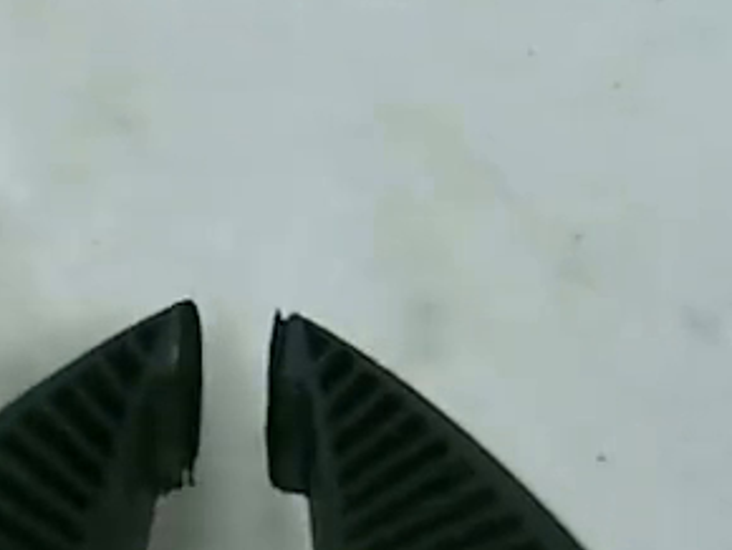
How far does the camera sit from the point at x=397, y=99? 0.155 m
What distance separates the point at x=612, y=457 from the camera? 0.155 m
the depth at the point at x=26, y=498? 0.102 m
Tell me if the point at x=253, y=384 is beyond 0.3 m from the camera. no
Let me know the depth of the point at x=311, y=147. 0.155 m
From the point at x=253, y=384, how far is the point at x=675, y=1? 0.078 m
